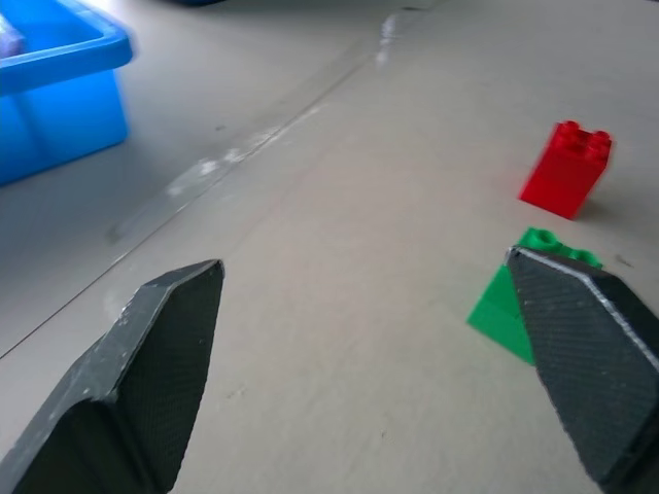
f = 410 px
Length of the red cube? Give it in centimetres. Return JSON.

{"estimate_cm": 4.7}

What width must the gripper clear to close on the red cube? Give it in centimetres. Return JSON.

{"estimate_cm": 3.1}

Looking at this photo, what's the depth of the red cube? Give it in centimetres. Return JSON.

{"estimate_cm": 21.0}

